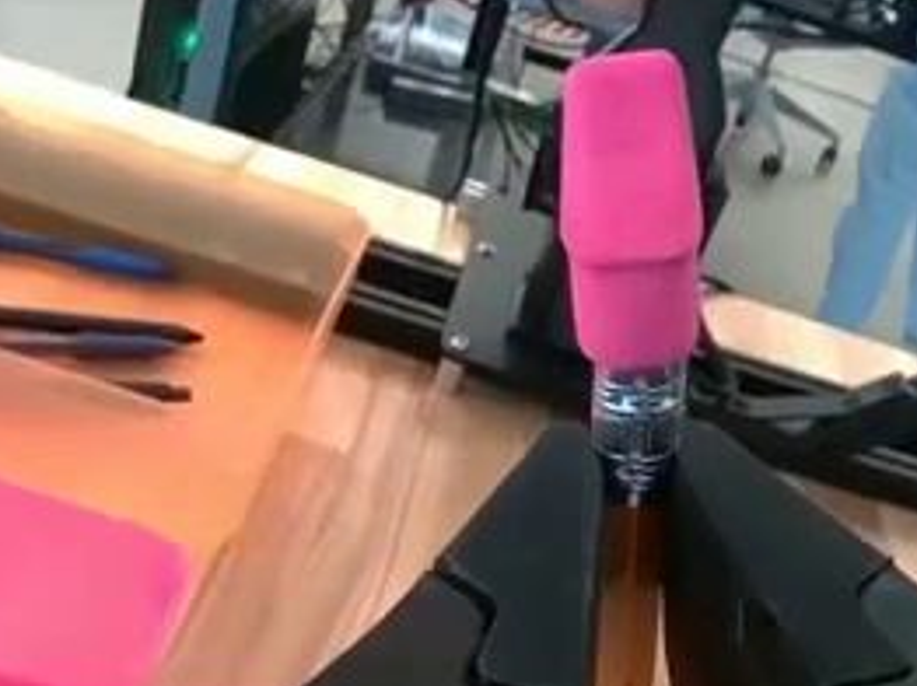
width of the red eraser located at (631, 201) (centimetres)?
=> 1.1 centimetres
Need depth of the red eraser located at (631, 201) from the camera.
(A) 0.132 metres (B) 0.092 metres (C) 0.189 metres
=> (B)
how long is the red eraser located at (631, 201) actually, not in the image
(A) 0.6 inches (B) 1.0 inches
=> (B)
